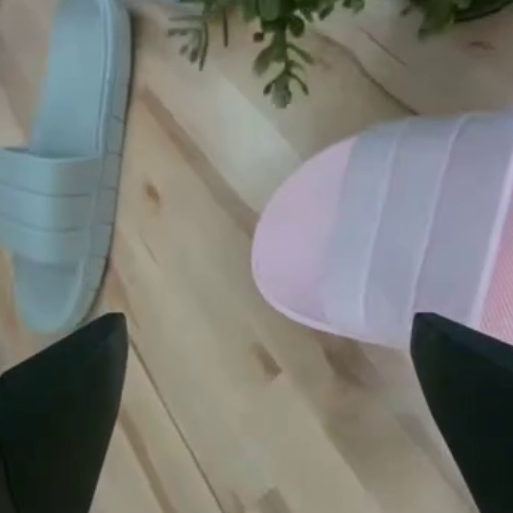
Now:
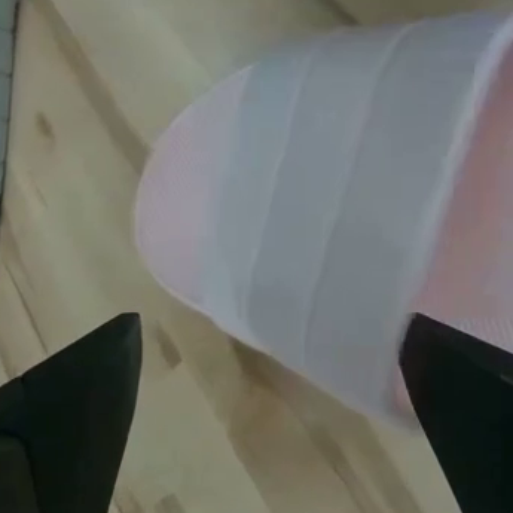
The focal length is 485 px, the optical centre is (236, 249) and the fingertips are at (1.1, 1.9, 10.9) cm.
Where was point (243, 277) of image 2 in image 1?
[354, 289]
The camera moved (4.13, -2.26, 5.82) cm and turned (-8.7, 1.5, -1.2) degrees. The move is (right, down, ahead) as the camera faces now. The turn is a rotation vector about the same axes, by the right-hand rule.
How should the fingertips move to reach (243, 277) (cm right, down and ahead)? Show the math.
Match in image 1: (354, 289)
Lens distortion: small
Corrected for the turn = (354, 289) rotated by (8.7, -1.5, 1.2) degrees = (340, 218)
Shift in x = 340 − 243 = 97 px
Pixels from centre = 340 − 236 = 104 px
Depth = (focal length × move right − pixels from centre × move ahead) ÷ shift = (485 × 4.13 − 104 × 5.82) ÷ 97 = (2003.05 − 605.28) ÷ 97 = 1397.77 ÷ 97 = 14.4 cm
Right of the camera = (x − centre x) × depth ÷ focal length = (243 − 236) × 14.4 ÷ 485 = 0.2 cm
Down from the camera = (y − centre y) × depth ÷ focal length = (277 − 249) × 14.4 ÷ 485 = 0.8 cm
From the fingertips = (right, down, depth) − fingertips = (0.2, 0.8, 14.4) − (1.1, 1.9, 10.9) = (-0.9, -1.1, 3.5) cm
Between the fingers? no
